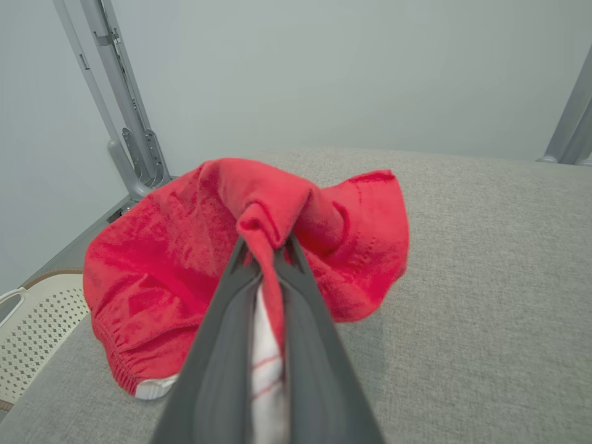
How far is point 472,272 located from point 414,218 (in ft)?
0.219

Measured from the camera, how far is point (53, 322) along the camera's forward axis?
21.94 inches

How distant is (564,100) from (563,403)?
0.606 metres

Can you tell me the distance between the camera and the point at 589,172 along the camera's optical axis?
0.344 metres

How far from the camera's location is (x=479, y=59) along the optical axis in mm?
558

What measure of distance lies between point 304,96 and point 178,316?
60.8 centimetres

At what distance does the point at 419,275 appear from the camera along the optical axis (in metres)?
0.233

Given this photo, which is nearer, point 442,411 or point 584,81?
point 442,411

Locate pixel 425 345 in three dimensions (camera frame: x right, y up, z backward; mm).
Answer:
(77, -75, -193)

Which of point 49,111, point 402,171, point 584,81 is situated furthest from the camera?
point 49,111

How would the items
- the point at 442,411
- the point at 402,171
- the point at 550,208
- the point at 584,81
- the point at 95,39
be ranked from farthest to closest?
the point at 95,39
the point at 584,81
the point at 402,171
the point at 550,208
the point at 442,411

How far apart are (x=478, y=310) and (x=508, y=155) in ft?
1.868

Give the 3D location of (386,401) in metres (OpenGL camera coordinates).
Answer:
(0.048, -0.097, -0.171)

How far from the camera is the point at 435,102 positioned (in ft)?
2.032

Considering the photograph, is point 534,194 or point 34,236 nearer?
point 534,194

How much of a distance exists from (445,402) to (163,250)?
195mm

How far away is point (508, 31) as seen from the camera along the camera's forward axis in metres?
0.521

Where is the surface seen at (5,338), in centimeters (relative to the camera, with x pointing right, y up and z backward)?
(-52.0, -21.3, -47.0)

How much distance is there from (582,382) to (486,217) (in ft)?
0.452

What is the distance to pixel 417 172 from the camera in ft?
1.144

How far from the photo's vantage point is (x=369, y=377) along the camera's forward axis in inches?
7.12

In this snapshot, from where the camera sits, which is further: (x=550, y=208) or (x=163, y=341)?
(x=550, y=208)

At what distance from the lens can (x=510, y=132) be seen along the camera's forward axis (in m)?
0.620
